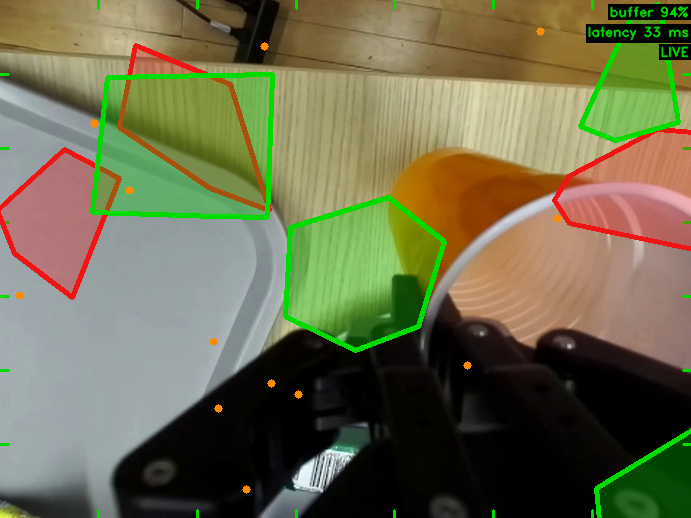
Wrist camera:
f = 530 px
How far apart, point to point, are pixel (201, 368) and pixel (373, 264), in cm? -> 12.2
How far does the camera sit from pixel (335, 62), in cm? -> 95.5
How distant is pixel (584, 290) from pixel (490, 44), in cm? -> 88.4
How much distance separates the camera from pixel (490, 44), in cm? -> 97.4
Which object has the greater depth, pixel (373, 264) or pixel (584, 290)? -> pixel (373, 264)
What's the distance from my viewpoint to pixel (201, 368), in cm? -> 31.8
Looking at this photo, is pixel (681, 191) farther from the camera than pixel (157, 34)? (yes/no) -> no
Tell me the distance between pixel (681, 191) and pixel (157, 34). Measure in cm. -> 86.4
